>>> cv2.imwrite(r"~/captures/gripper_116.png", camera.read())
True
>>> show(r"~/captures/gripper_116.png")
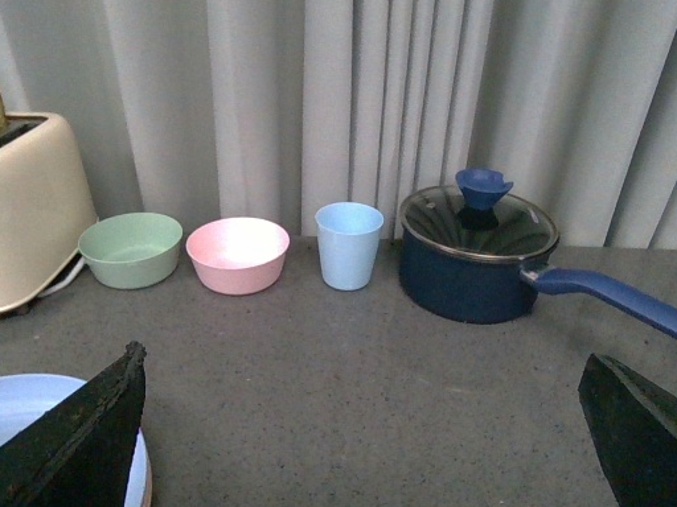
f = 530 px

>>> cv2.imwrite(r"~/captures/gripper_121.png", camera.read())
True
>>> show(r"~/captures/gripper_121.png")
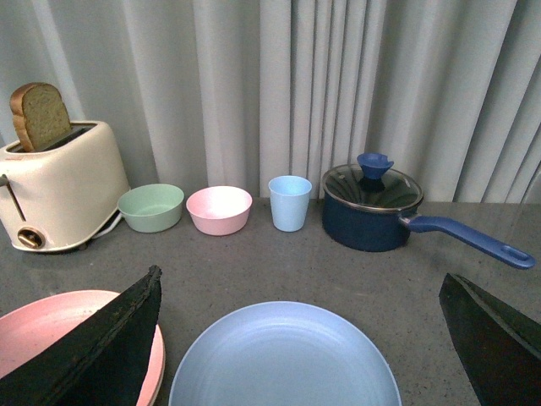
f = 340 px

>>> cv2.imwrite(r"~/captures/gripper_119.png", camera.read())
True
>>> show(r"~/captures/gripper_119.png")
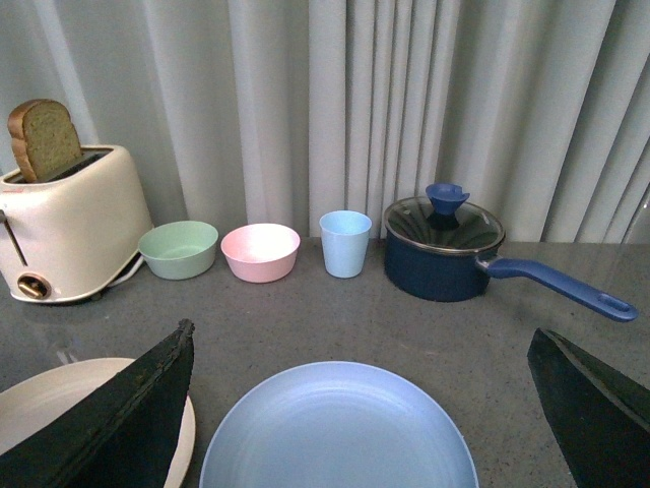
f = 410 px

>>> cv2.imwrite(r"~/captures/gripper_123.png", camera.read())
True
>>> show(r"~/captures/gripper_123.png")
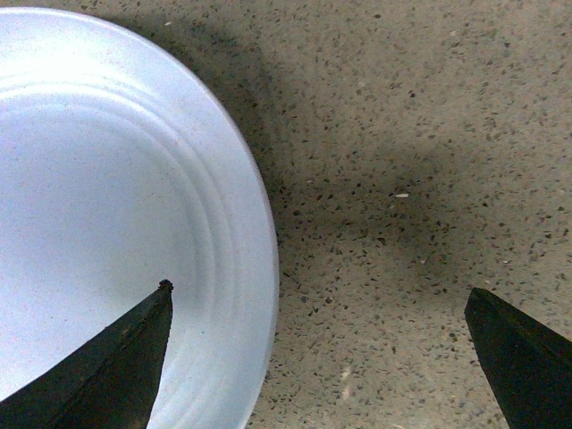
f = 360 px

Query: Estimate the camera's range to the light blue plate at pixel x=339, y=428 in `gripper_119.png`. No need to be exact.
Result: About 385mm
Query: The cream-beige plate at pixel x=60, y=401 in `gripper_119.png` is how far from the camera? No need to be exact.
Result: About 399mm
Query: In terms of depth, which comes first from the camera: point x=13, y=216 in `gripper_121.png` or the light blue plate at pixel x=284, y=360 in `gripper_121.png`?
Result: The light blue plate at pixel x=284, y=360 in `gripper_121.png`
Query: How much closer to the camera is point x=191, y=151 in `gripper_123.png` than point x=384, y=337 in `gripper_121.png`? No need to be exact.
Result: 267mm
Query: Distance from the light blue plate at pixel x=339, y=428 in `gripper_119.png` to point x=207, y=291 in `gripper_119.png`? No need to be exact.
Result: About 284mm
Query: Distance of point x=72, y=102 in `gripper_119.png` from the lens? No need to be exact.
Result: About 599mm
